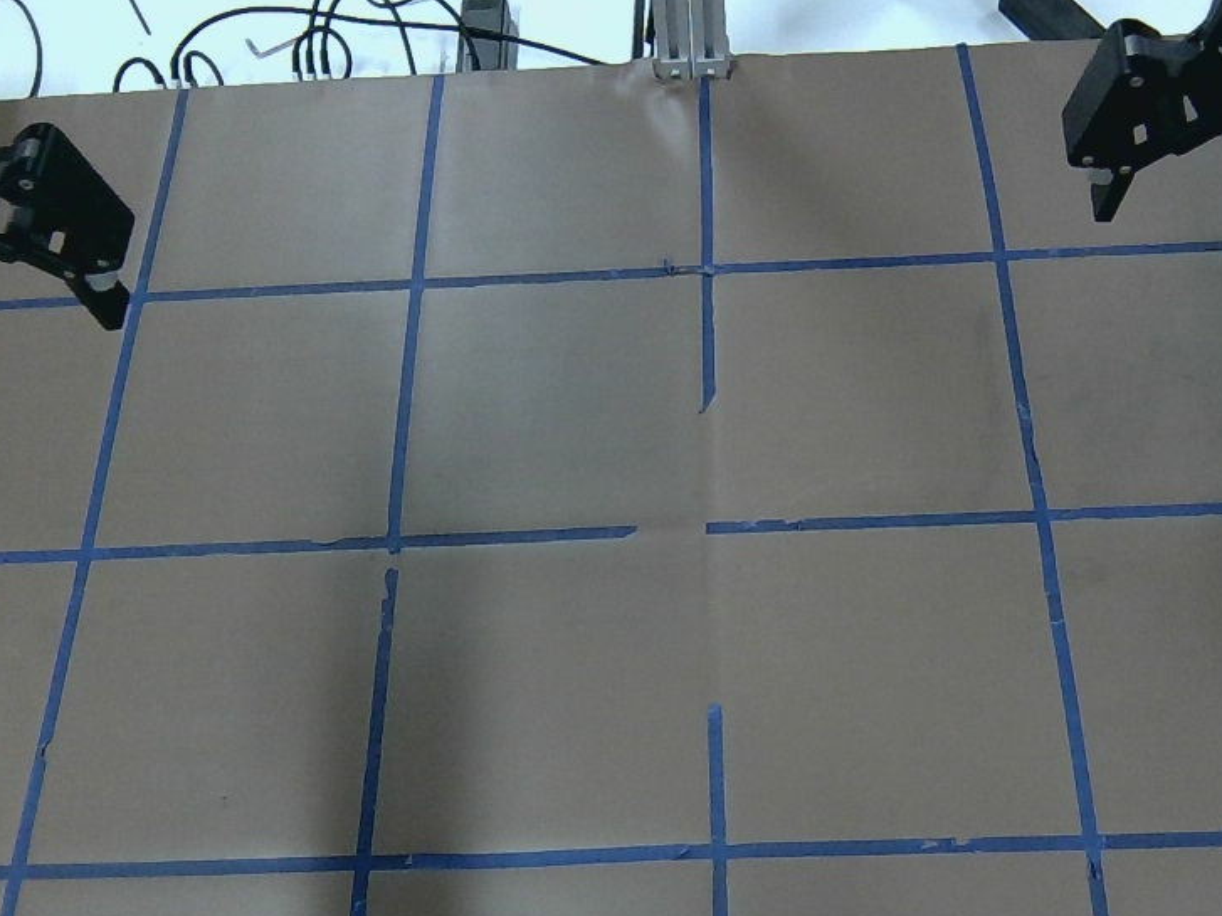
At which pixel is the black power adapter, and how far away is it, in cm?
(1032, 2), 116.3 cm
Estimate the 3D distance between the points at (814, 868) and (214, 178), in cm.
79.1
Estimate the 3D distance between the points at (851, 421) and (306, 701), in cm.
45.9
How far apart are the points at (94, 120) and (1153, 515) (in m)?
0.997
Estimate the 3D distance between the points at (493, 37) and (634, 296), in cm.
39.5
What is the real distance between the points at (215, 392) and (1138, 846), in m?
0.777
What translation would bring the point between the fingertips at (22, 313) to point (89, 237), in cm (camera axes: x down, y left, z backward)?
-1.7, -6.6, 6.8
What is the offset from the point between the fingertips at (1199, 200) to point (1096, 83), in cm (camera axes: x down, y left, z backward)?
-2.8, 7.3, 7.0
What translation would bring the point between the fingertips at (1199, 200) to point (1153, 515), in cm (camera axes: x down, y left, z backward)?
14.0, -10.3, -31.3
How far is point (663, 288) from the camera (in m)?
0.981
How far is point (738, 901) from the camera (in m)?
0.770
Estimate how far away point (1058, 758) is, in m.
0.800
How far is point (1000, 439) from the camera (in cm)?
90.3
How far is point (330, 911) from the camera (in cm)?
78.3
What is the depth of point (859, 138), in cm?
103.4
